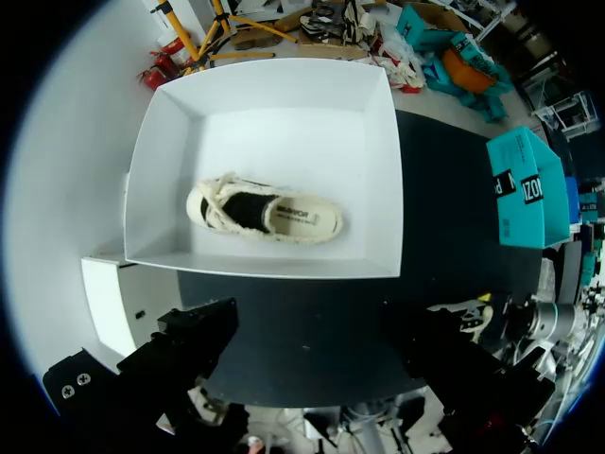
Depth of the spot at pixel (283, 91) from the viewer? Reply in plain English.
The spot at pixel (283, 91) sits 282 mm from the camera.

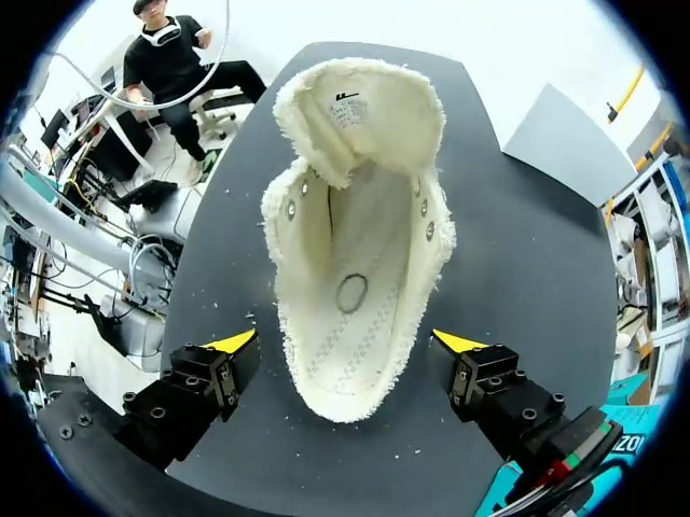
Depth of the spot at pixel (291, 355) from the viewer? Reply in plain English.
The spot at pixel (291, 355) sits 124 mm from the camera.

